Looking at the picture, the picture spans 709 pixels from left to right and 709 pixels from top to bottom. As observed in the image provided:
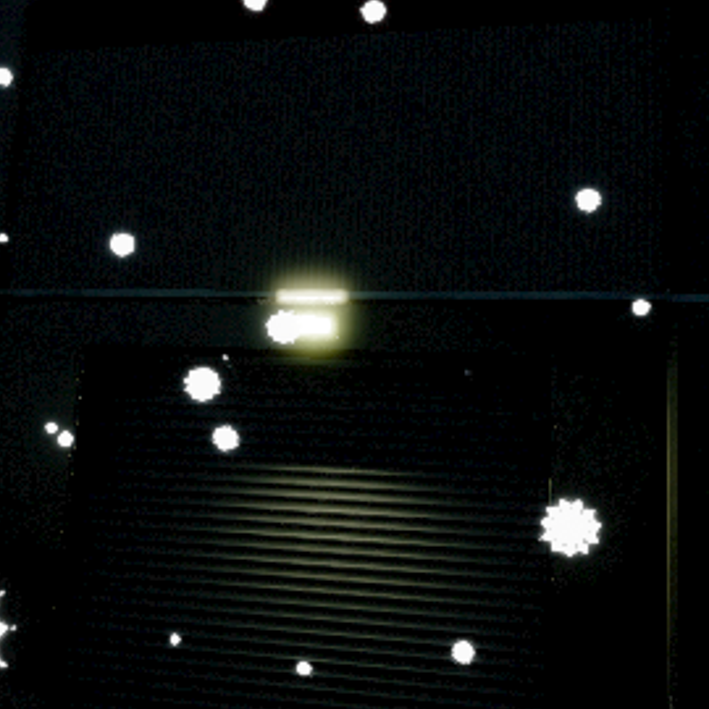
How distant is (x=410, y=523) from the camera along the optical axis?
8508 millimetres

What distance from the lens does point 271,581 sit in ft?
28.1

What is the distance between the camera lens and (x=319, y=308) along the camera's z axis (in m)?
8.76

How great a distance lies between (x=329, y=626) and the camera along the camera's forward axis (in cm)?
839

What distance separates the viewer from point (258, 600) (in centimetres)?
854

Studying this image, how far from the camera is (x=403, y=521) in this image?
8528 mm

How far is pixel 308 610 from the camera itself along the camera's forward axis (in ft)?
27.7
